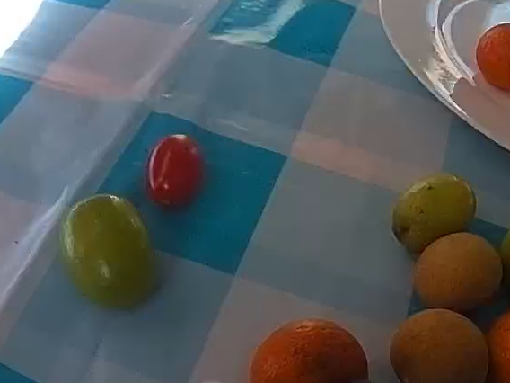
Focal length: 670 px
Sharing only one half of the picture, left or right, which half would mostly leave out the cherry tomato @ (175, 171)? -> right
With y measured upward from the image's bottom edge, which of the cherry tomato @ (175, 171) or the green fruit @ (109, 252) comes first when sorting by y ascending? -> the green fruit
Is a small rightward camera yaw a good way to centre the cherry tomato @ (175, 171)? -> no
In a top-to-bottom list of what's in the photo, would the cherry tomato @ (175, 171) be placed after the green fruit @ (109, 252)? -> no
